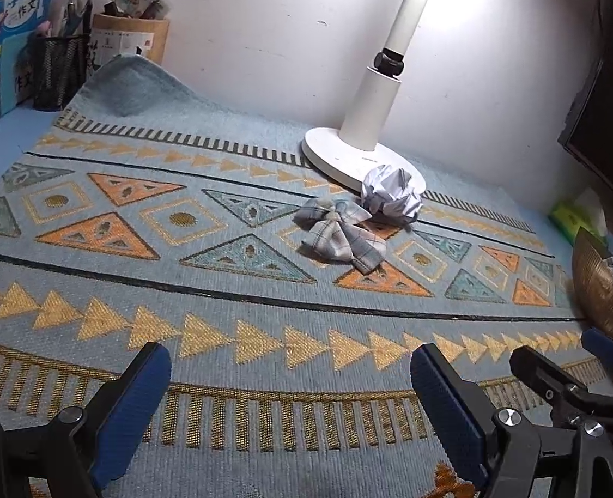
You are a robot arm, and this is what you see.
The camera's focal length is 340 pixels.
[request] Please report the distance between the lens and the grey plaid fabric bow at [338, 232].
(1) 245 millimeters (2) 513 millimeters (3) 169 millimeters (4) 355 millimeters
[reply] 1
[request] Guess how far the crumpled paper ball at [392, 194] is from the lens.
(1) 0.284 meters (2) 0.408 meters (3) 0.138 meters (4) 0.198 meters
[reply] 1
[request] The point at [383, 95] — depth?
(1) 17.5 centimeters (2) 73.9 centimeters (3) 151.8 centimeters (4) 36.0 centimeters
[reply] 4
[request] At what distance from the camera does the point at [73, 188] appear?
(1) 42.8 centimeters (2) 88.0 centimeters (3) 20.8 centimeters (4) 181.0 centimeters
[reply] 3
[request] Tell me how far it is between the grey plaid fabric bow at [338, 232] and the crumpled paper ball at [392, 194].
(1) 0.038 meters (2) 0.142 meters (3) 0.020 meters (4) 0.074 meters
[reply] 4
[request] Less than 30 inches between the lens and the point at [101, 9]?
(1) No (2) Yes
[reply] 2
